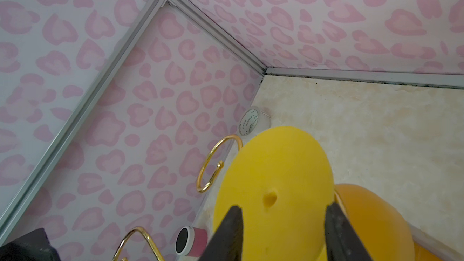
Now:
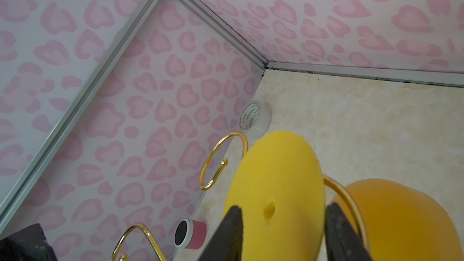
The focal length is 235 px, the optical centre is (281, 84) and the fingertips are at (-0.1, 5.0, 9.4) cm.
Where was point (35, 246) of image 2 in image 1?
[40, 248]
